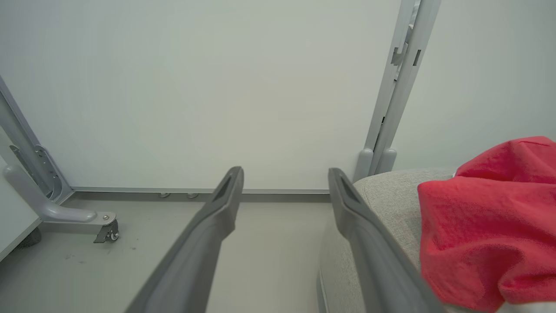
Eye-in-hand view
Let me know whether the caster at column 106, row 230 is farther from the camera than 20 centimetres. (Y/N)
Y.
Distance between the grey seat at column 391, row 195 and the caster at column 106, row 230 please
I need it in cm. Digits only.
70.8
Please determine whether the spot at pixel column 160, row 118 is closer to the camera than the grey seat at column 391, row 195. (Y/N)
N.
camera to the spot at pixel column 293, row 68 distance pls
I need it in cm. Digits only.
49.2
